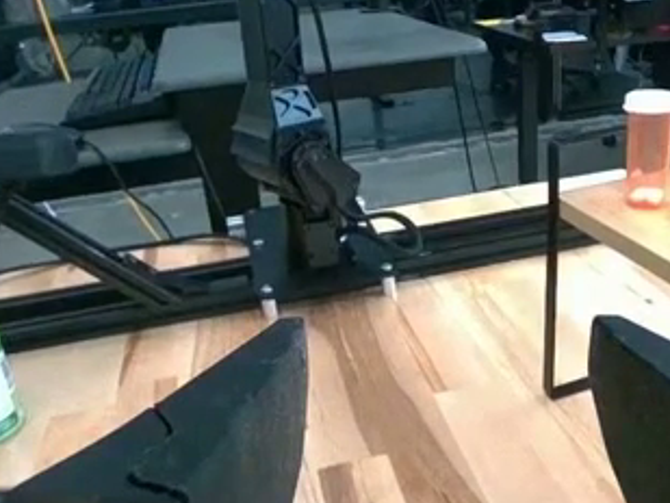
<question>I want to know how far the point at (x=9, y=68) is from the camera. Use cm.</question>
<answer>roughly 350.1 cm</answer>
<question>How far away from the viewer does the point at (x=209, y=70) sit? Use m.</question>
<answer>roughly 0.975 m</answer>
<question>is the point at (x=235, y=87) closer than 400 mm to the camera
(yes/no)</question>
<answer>no</answer>
